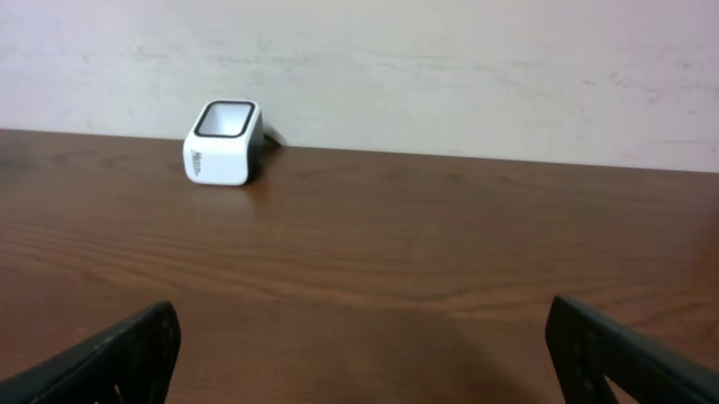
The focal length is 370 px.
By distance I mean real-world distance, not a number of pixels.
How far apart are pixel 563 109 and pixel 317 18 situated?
0.389 meters

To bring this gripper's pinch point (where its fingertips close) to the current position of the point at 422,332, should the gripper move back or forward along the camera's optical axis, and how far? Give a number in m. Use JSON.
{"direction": "forward", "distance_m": 0.201}

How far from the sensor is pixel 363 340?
0.288 m

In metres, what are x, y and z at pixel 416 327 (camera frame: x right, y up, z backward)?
(0.049, -0.105, -0.300)

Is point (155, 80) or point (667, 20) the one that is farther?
point (155, 80)

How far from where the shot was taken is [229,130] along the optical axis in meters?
0.499

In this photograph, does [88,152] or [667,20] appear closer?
[667,20]

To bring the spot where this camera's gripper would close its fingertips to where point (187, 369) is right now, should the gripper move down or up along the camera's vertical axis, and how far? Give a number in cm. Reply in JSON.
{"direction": "down", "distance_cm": 8.8}

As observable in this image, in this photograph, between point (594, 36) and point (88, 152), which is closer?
point (594, 36)

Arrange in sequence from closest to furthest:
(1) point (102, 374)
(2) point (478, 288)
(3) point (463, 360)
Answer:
(1) point (102, 374)
(3) point (463, 360)
(2) point (478, 288)

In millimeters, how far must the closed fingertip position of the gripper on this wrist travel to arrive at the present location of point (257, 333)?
224

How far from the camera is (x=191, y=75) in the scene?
0.582 m

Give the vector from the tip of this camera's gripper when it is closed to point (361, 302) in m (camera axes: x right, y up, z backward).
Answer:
(0.005, -0.055, -0.227)

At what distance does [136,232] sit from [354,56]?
374 millimetres

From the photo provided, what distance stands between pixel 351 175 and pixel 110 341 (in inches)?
18.35

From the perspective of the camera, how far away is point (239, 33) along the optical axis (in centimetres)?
54.2

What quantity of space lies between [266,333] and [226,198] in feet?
0.763

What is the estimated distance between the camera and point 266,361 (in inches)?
10.62

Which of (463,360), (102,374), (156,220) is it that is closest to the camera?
(102,374)

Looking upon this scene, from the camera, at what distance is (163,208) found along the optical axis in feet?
1.469

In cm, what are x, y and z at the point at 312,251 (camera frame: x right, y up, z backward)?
(-4.5, -5.4, -38.2)

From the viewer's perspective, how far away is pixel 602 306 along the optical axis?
1.057 feet

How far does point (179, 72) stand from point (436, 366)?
1.868 feet

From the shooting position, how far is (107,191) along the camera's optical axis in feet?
1.576

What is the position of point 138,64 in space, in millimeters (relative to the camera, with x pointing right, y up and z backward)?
(-350, 219, -582)

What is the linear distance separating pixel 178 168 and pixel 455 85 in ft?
1.423

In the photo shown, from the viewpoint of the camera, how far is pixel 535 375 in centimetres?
26.3
